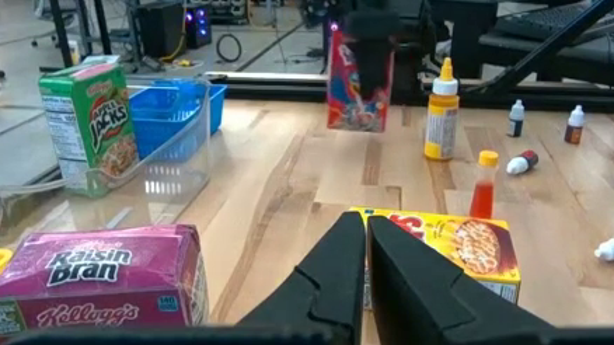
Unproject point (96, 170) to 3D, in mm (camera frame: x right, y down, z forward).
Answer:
(-186, -2, 406)

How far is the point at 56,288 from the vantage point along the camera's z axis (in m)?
0.181

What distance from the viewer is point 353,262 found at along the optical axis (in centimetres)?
7.9

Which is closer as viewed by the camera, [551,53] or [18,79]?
[551,53]

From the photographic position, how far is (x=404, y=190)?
50.6 centimetres

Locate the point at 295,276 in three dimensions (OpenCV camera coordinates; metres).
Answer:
(-0.002, 0.017, 0.074)

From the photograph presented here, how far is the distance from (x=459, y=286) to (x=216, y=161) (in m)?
0.528

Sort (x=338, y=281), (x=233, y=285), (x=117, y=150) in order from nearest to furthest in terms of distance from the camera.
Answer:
(x=338, y=281), (x=233, y=285), (x=117, y=150)

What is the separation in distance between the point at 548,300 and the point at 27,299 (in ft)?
1.145

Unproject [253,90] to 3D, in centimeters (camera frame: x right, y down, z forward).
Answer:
(-9.2, -14.2, 78.2)

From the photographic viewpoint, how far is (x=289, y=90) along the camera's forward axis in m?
0.757

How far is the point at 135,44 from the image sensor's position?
334.5cm

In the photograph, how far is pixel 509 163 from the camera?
0.531 metres

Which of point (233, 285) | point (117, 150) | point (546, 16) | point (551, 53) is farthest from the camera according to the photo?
point (546, 16)

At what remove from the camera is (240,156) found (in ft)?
1.932

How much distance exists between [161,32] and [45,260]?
3521mm

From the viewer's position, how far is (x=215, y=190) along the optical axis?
52.1 centimetres

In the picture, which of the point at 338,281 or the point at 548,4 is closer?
the point at 338,281

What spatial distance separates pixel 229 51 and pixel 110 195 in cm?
314.8

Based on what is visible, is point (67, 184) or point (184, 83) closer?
point (67, 184)

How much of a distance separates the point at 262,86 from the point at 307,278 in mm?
728

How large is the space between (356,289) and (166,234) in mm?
146

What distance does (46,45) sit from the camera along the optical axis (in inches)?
140.22
